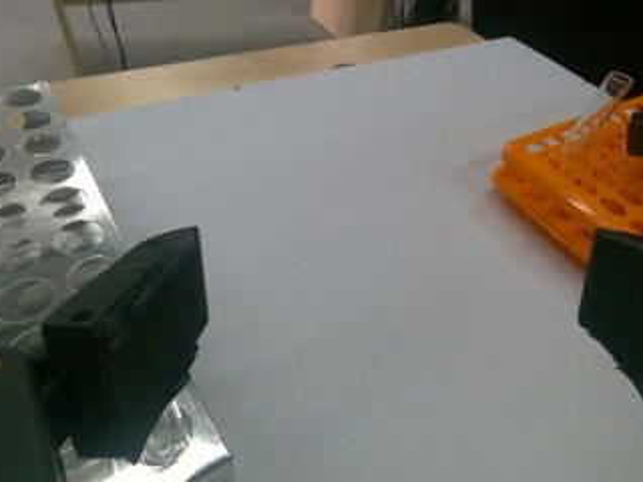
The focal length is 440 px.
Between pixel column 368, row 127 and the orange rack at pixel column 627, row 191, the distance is 211 millimetres.
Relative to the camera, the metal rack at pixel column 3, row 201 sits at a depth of 195 millimetres.
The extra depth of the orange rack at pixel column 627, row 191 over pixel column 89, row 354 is 225 millimetres.
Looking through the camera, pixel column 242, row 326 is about 247 millimetres away.
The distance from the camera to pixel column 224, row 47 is 1915 millimetres.
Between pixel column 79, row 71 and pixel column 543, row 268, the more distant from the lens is pixel column 79, row 71.
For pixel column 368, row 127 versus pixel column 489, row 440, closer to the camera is pixel column 489, row 440.
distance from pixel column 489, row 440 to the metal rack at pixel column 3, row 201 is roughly 252 millimetres
